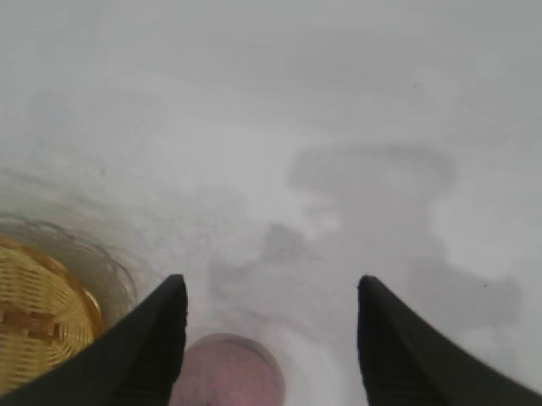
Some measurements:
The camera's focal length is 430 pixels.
**Question:** Give me the range from the camera to point column 314, row 26. Reply in plain English.
**Answer:** About 24.4 cm from the camera.

**Question:** What is the distance between point column 72, row 326 and point column 350, row 392, measured point to point? Reply in plain English.
**Answer:** Close to 15.9 cm.

**Question:** For point column 119, row 71 and point column 373, row 337, how much farther from the camera is the first? Reply in plain English.
**Answer:** Point column 119, row 71 sits 16.4 cm further back.

